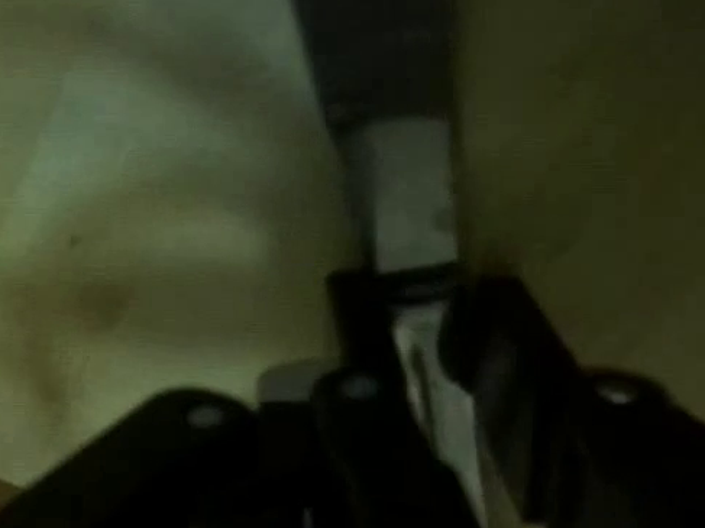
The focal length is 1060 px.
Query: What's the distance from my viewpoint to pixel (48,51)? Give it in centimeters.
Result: 14.8 centimeters
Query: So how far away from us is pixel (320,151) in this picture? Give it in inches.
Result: 6.2 inches
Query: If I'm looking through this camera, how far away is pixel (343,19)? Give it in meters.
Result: 0.143 meters
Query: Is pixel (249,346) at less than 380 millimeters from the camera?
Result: yes
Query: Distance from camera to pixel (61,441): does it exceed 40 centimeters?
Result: no
